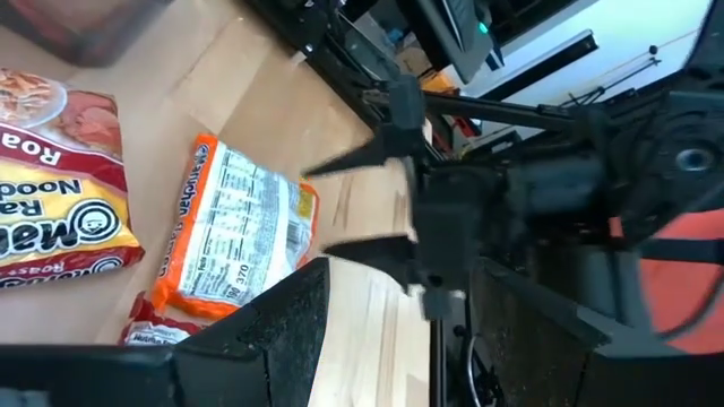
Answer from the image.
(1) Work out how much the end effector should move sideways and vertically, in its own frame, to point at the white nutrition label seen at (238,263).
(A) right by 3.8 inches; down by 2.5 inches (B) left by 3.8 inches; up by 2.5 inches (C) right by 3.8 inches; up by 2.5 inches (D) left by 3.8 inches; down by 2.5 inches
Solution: (D)
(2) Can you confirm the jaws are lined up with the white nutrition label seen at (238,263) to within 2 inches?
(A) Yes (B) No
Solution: (B)
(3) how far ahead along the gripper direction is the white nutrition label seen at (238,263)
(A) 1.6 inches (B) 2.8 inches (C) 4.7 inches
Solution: (C)
